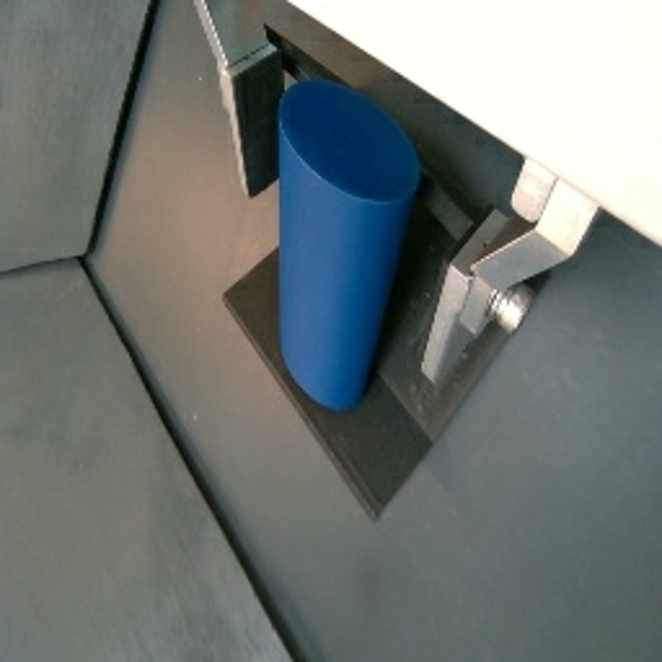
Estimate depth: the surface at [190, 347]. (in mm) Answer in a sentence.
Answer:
The camera is separated from the surface at [190, 347] by 299 mm.
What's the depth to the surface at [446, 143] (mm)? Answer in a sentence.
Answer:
The depth of the surface at [446, 143] is 188 mm.
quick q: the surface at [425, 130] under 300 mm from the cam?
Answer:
Yes
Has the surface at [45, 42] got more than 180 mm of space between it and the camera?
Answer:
Yes
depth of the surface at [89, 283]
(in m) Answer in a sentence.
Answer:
In this image, the depth of the surface at [89, 283] is roughly 0.357 m.
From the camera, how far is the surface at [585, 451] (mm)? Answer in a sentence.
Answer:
Measured from the camera, the surface at [585, 451] is 167 mm away.
